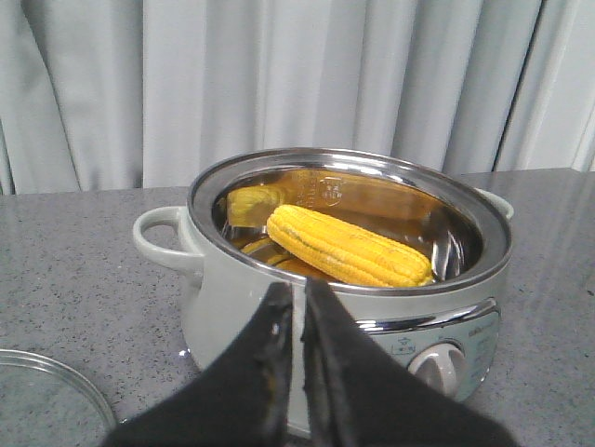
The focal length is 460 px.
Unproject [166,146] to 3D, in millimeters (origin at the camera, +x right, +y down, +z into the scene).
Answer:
(-183, -81, 640)

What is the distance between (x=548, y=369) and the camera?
16.10 inches

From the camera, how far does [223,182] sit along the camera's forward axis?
0.382m

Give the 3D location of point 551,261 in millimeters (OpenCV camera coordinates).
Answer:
(322, 72, 588)

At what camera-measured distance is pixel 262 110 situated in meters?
0.681

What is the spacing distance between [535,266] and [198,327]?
443 millimetres

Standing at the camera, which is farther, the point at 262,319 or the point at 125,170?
the point at 125,170

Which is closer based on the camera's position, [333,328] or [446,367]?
[333,328]

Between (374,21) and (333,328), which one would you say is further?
(374,21)

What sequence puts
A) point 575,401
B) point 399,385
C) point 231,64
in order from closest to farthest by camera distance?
point 399,385 < point 575,401 < point 231,64

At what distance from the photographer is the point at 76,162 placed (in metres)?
0.631

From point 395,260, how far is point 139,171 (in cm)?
43.7

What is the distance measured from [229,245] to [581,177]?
853 millimetres

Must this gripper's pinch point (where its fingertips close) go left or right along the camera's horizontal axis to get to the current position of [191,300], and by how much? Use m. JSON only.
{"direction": "left", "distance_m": 0.074}

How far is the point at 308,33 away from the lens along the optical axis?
2.049ft

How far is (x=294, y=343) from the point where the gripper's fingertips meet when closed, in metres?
0.016

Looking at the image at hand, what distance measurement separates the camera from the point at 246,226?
42.0 centimetres

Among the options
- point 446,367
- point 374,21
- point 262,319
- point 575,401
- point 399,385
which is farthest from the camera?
point 374,21

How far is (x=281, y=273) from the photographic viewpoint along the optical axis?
0.256 m

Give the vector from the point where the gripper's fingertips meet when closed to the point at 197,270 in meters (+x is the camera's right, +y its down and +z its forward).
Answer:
(-0.064, 0.009, 0.177)

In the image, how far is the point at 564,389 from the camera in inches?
15.31

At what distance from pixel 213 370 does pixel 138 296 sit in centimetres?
41.0

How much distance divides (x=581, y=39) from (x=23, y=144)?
2.852ft

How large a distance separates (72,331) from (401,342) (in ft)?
0.960

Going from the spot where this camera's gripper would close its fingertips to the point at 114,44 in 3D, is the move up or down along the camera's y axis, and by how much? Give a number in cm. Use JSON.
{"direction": "up", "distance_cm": 22.7}

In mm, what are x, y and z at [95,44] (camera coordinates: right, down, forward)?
(-247, -195, 564)

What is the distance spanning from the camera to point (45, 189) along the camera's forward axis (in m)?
0.628
